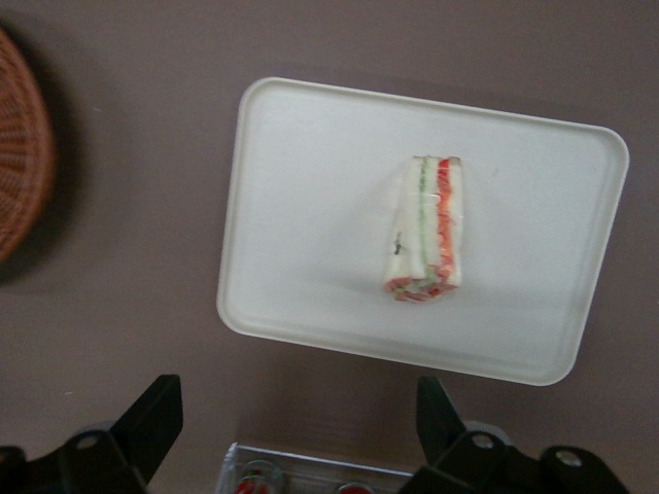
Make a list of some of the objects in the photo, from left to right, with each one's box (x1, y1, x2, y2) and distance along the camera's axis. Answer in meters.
brown wicker basket: [0, 29, 55, 262]; 0.411 m
clear plastic container: [216, 444, 411, 494]; 0.448 m
white tray: [217, 78, 628, 385]; 0.406 m
wrapped sandwich: [385, 156, 462, 302]; 0.327 m

